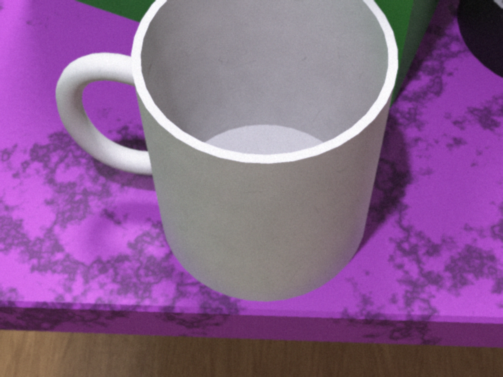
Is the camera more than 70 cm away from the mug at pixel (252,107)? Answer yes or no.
No
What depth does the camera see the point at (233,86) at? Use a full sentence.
The point at (233,86) appears at a camera distance of 37.8 cm.
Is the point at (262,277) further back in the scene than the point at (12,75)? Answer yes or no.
No
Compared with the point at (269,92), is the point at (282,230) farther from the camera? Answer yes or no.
No
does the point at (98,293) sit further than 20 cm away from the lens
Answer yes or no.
Yes
